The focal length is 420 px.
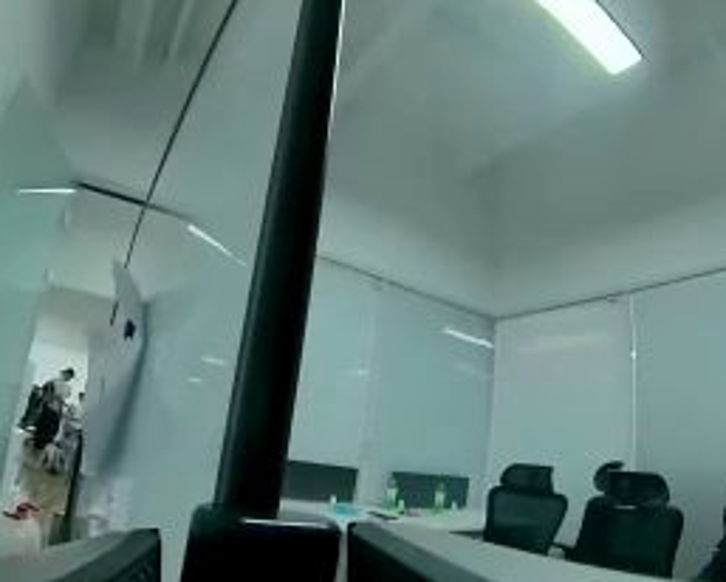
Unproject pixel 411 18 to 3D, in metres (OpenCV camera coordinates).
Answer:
(0.341, -1.592, 2.354)

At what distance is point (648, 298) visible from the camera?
281.0cm

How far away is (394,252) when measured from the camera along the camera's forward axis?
10.838ft

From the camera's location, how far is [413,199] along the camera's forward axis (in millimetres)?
3545

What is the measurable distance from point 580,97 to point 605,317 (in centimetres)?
157.1

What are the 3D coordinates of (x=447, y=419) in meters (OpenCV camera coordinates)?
(0.672, 0.972, 3.251)

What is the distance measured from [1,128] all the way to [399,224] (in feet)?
8.980

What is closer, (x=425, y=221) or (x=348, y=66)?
(x=348, y=66)

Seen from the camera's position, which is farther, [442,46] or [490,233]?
[490,233]

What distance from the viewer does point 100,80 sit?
2212mm

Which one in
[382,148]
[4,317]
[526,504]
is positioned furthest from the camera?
[382,148]

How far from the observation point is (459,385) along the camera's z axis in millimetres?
3384

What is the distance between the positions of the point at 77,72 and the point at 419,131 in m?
2.590

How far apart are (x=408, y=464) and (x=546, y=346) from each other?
4.639ft

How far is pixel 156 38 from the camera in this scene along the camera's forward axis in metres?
2.352

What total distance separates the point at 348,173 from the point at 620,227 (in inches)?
80.25

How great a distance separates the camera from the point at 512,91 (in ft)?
9.912

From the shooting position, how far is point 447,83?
9.838 feet

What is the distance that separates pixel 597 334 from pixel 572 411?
0.569 metres

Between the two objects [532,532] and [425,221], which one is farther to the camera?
[425,221]

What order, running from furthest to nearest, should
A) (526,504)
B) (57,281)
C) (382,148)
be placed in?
1. (382,148)
2. (526,504)
3. (57,281)

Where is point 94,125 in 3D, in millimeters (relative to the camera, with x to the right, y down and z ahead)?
(-1549, -1039, 2141)

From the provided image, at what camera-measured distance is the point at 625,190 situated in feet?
10.104
